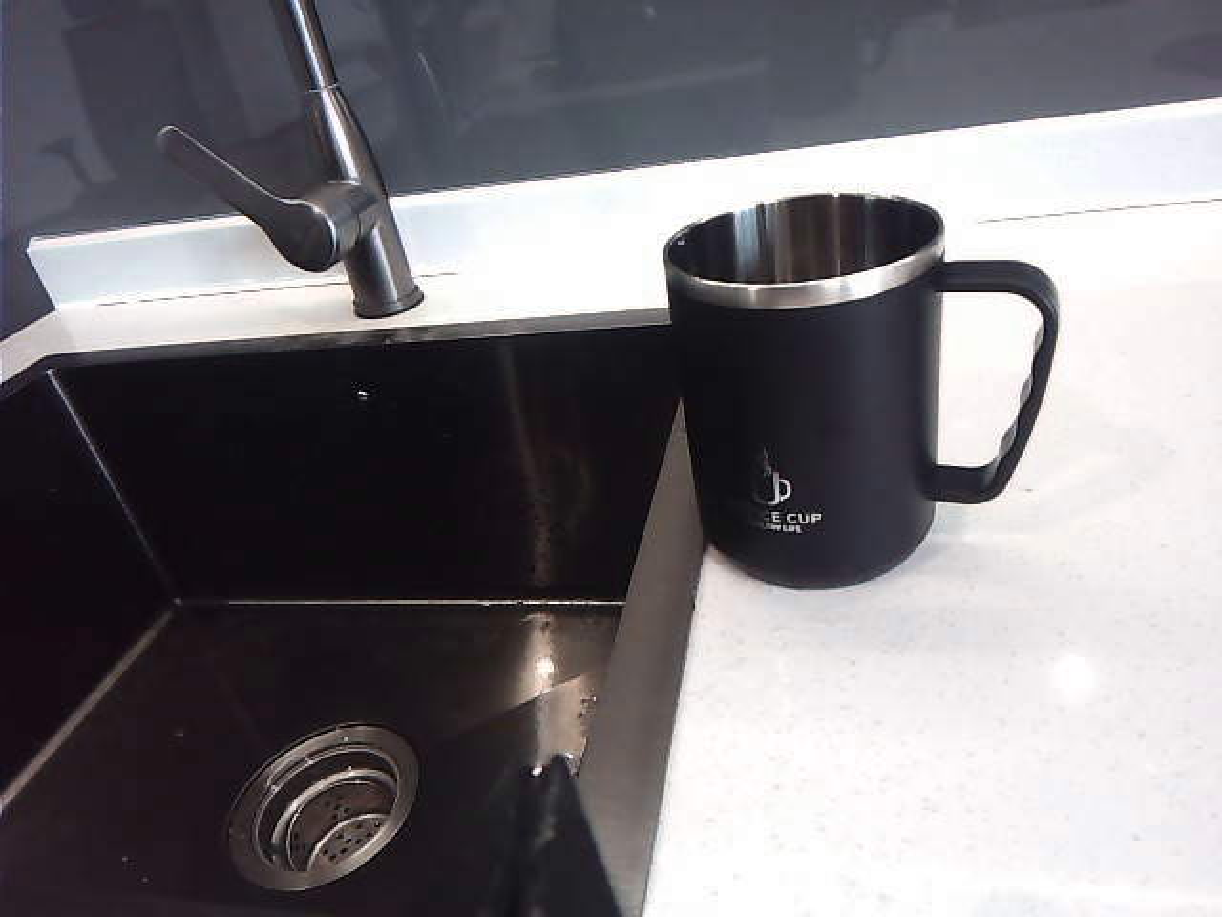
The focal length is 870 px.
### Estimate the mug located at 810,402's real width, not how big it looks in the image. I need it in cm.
I'd put it at 11.1 cm.

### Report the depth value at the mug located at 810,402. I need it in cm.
Around 25.5 cm.

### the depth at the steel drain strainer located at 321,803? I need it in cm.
Somewhere near 45.2 cm.

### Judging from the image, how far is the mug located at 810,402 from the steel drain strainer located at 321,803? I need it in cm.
I'd say 34.8 cm.

